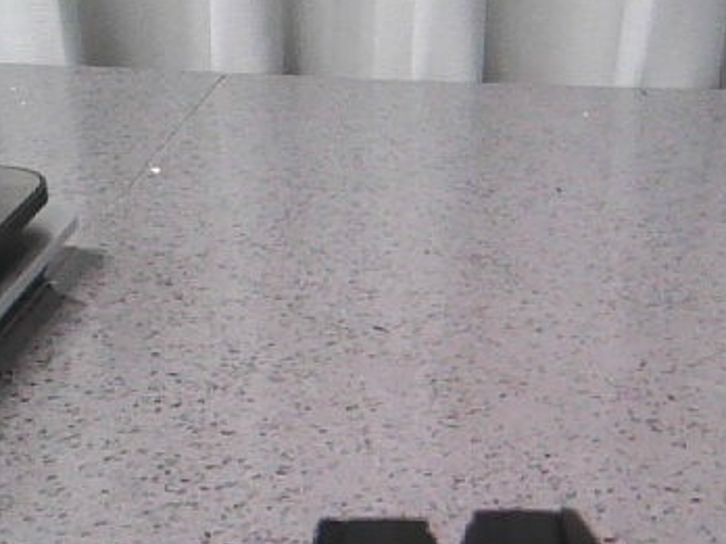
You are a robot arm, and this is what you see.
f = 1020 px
<question>what is distance of the spot at (x=53, y=167) to the camera</question>
<answer>about 50.8cm</answer>
<question>what is distance of the spot at (x=649, y=28) to the camera</question>
<answer>about 66.7cm</answer>
<question>what is distance of the spot at (x=11, y=251) to the camera</question>
<answer>about 35.5cm</answer>
<question>what is distance of the spot at (x=203, y=286) to the camera</question>
<answer>about 38.6cm</answer>
<question>what is distance of the spot at (x=368, y=372) to the camera</question>
<answer>about 32.7cm</answer>
